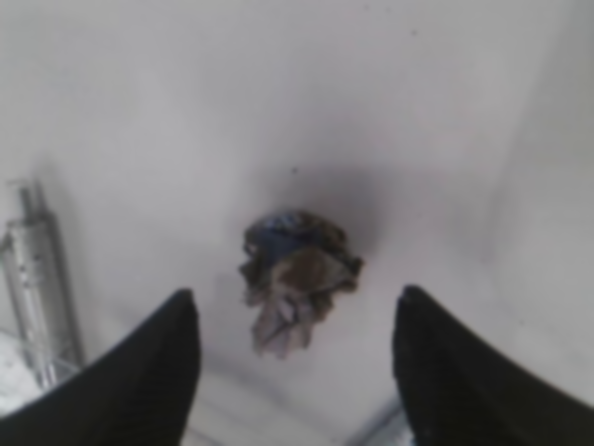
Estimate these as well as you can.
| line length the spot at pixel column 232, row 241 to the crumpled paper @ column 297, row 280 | 0.03 metres |
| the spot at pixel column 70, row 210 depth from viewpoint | 0.14 metres |
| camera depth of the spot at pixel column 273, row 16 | 0.13 metres |
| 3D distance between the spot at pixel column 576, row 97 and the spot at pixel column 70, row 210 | 0.16 metres |
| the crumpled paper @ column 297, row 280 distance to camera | 0.12 metres |
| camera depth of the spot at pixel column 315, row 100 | 0.13 metres |
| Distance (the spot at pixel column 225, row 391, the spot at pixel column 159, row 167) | 0.08 metres |
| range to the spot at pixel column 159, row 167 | 0.14 metres |
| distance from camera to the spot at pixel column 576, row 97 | 0.14 metres |
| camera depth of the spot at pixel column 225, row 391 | 0.15 metres |
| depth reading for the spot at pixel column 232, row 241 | 0.14 metres |
